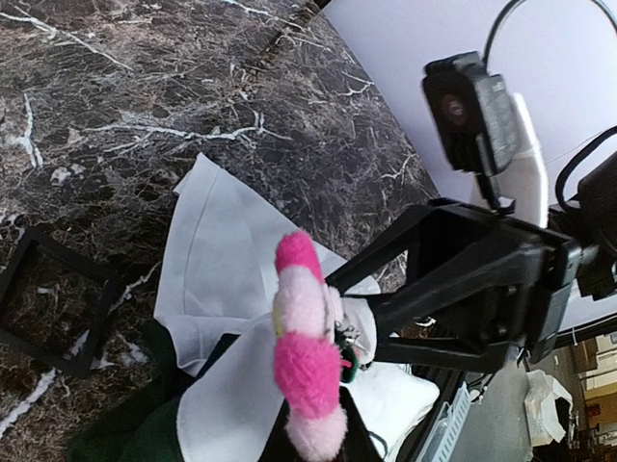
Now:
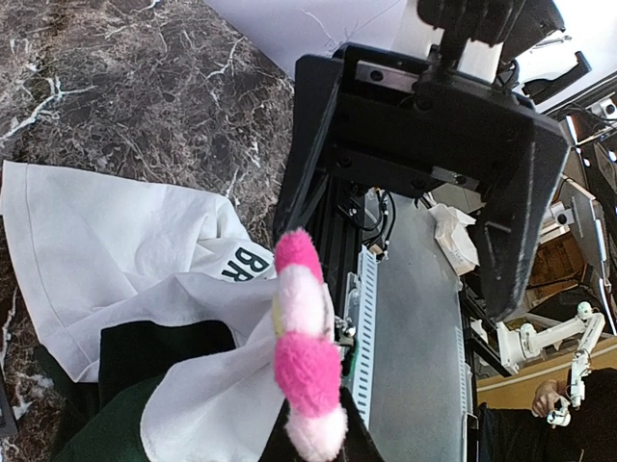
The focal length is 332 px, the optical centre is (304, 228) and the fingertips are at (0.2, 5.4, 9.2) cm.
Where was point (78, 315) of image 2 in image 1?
[205, 311]
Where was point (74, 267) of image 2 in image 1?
[223, 271]
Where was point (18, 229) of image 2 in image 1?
[187, 213]
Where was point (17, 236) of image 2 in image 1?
[184, 219]
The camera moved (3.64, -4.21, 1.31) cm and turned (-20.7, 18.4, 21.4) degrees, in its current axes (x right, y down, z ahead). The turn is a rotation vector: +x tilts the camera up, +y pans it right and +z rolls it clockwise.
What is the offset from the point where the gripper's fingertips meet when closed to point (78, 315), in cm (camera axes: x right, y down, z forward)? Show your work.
Match in image 1: (205, 311)
Lens distortion: too large to triangulate
Estimated depth ≈ 19.4 cm
Right of the camera ≈ -16.2 cm
Down from the camera ≈ 6.2 cm
From the fingertips = (right, down, depth) - fingertips = (-16.2, 6.2, 19.4) - (0.2, 5.4, 9.2) = (-16.4, 0.8, 10.2) cm
Is that point where the fingertips would close? no
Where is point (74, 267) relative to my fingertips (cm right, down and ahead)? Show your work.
Match in image 1: (223, 271)
Lens distortion: too large to triangulate
Estimated depth ≈ 20.2 cm
Right of the camera ≈ -16.9 cm
Down from the camera ≈ 2.8 cm
From the fingertips = (right, down, depth) - fingertips = (-16.9, 2.8, 20.2) - (0.2, 5.4, 9.2) = (-17.1, -2.6, 11.0) cm
Is that point where the fingertips would close? no
